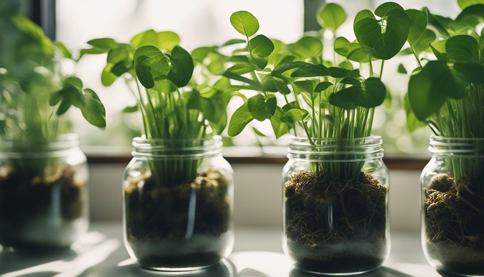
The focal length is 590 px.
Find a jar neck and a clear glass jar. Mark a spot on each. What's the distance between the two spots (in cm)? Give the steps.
Jar neck: pixel (336, 149), depth ≈ 53.4 cm
Clear glass jar: pixel (178, 203), depth ≈ 55.0 cm
Offset in the image plane ≈ 15.3 cm
Depth offset = 55.0 − 53.4 = 1.6 cm
Total distance = √(offset in the image plane² + depth offset²) = √(15.3² + 1.6²) = 15.4 cm
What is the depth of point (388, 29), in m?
0.485
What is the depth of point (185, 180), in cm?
56.3
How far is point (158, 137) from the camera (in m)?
0.583
